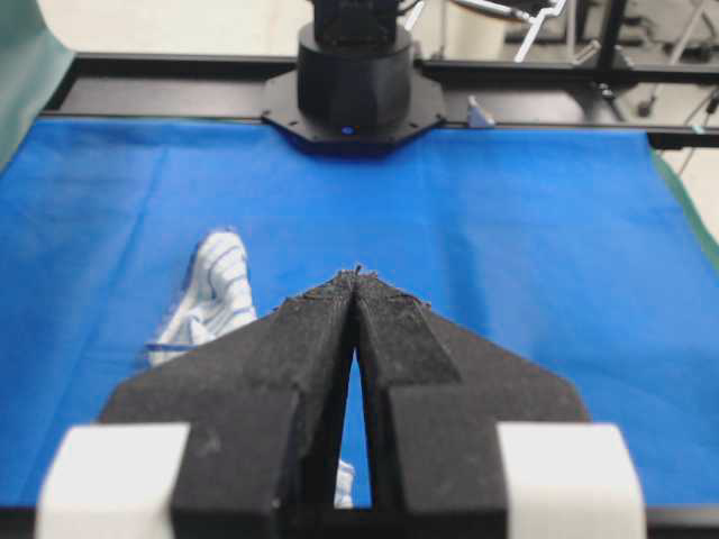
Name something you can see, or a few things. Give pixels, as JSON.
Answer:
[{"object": "towel", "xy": [211, 297]}]

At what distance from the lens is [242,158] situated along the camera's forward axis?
80.0cm

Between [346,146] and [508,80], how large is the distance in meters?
0.308

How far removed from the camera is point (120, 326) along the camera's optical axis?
0.401 feet

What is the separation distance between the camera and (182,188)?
75.4cm

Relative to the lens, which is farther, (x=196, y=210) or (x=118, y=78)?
(x=118, y=78)

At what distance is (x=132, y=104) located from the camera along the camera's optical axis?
0.918 metres

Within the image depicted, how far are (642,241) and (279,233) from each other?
35.1 centimetres

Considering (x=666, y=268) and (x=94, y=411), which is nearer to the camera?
(x=94, y=411)

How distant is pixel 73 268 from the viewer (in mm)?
632

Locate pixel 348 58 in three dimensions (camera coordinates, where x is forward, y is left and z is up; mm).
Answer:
(785, -2, 226)

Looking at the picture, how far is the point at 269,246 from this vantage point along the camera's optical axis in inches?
26.37

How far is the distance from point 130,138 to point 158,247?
225 millimetres

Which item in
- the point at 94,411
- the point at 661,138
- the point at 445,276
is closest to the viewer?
the point at 94,411

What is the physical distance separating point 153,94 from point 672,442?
94.4cm

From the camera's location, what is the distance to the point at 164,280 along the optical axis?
24.62 inches

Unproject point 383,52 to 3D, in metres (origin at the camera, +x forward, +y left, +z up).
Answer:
(0.800, -0.041, 0.238)

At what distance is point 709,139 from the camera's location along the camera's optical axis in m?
0.868
